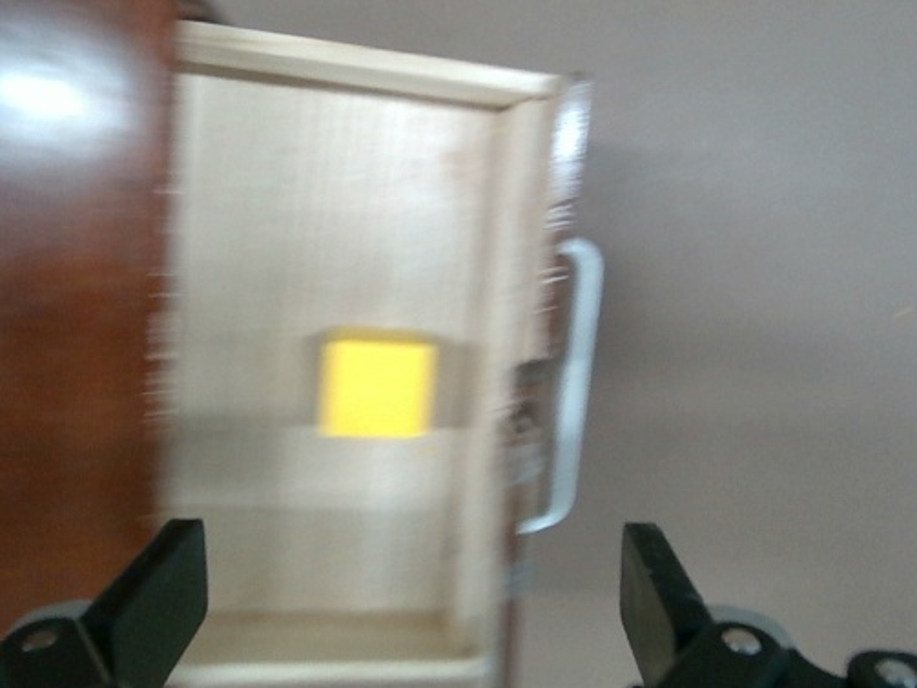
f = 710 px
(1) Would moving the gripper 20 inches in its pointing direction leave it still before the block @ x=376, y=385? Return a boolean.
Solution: false
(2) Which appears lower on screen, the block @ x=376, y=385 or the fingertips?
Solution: the fingertips
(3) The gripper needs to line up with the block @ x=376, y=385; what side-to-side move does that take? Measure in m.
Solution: left 0.031 metres
